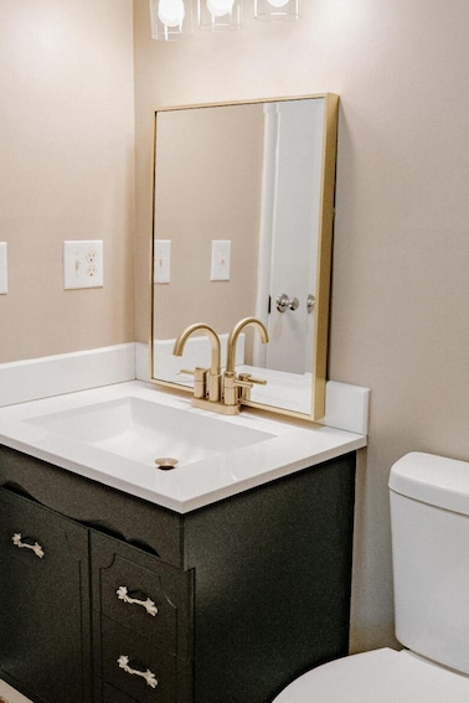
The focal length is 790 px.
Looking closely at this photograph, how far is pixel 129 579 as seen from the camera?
5.20 ft

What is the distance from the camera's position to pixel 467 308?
5.21ft

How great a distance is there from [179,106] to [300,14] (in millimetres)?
409

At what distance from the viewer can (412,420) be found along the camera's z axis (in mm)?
1715

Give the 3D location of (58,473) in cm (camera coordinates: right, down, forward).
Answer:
(-37, 26, 170)

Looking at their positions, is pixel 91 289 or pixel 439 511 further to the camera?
pixel 91 289

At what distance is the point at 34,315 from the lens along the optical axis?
204 cm

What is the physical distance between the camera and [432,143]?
1.60 metres

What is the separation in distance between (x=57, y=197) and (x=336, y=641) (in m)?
1.30

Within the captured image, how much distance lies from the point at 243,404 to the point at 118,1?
112 centimetres

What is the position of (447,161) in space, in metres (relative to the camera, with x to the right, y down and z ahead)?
(0.43, -0.38, 1.58)

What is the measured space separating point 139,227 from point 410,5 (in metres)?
0.95

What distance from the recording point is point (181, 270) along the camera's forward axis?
6.80ft

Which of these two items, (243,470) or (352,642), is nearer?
(243,470)

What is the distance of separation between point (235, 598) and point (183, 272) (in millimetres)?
868

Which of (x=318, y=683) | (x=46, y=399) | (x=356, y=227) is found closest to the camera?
(x=318, y=683)

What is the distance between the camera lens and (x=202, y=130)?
6.47 ft

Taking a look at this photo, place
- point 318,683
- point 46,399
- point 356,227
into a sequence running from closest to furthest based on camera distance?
point 318,683, point 356,227, point 46,399

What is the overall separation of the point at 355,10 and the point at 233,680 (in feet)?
4.64

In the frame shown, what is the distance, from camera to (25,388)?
204 cm

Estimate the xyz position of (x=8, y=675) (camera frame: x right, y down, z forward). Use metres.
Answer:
(-0.57, 0.82, 2.01)

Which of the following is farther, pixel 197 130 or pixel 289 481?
pixel 197 130

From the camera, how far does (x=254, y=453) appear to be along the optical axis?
1.68m
